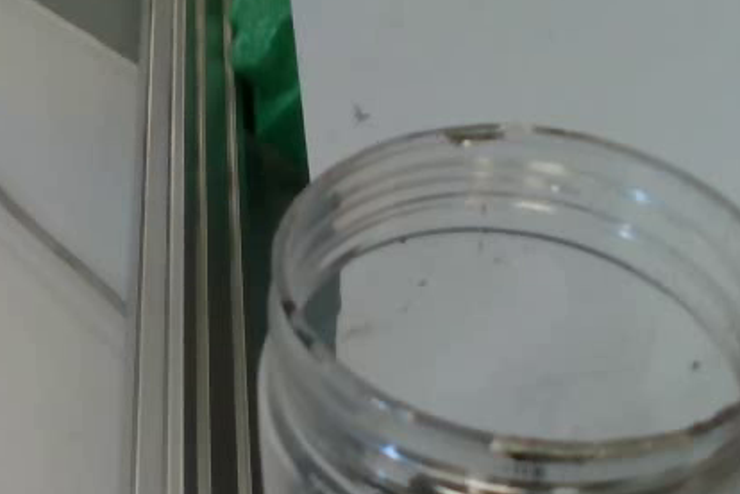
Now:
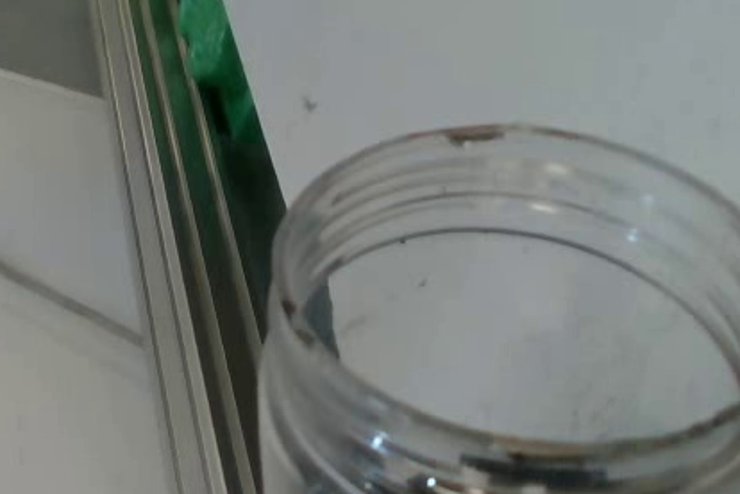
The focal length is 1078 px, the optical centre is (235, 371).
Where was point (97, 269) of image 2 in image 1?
[96, 227]
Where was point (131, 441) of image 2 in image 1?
[93, 403]
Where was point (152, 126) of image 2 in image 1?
[184, 102]
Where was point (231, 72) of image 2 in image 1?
[274, 68]
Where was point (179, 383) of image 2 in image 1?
[156, 357]
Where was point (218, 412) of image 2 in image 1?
[192, 394]
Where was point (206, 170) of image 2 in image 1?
[226, 159]
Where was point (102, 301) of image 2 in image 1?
[94, 260]
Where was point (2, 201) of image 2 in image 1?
[18, 136]
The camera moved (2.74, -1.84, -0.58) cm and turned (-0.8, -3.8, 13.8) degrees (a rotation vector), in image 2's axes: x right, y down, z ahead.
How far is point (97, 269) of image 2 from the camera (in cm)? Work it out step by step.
Same point in image 1: (96, 227)
Lens distortion: small
With the camera's turn undone = (96, 227) rotated by (0.8, 3.8, -13.8) degrees = (135, 242)
Disparity in x = 135 - 97 = 38 px
Pixels from centre = 135 - 235 = -100 px
Depth = (focal length * move right - pixels from centre * move ahead) / disparity = (1078 * 2.74 - (-100) * (-0.58)) / 38 = (2953.72 - 58) / 38 = 2895.72 / 38 = 76.2 cm
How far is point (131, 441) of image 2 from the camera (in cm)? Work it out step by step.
Same point in image 1: (93, 403)
Lens distortion: small
With the camera's turn undone = (93, 403) rotated by (0.8, 3.8, -13.8) degrees = (174, 412)
Disparity in x = 174 - 131 = 43 px
Pixels from centre = 174 - 235 = -61 px
Depth = (focal length * move right - pixels from centre * move ahead) / disparity = (1078 * 2.74 - (-61) * (-0.58)) / 43 = (2953.72 - 35.38) / 43 = 2918.34 / 43 = 67.9 cm
